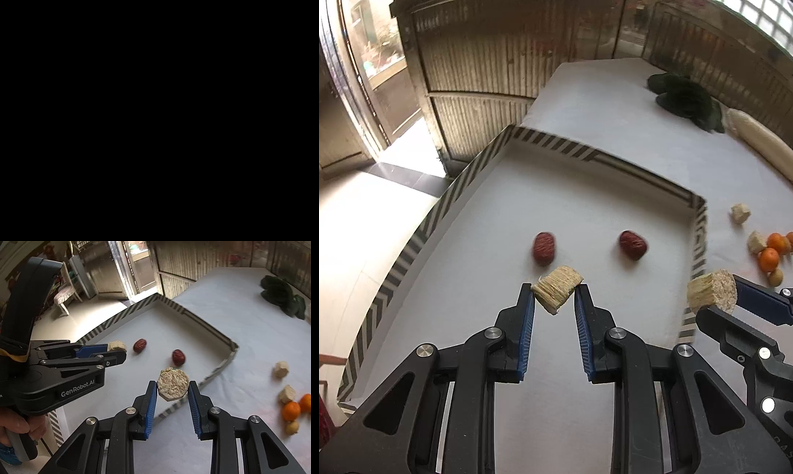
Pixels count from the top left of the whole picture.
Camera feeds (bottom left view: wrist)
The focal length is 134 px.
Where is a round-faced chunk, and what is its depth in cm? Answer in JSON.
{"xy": [173, 386], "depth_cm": 11.3}
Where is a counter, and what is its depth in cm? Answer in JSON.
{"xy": [244, 331], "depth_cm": 23.7}
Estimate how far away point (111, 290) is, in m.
1.845
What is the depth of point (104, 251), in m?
1.227
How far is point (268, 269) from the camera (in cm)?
36.7
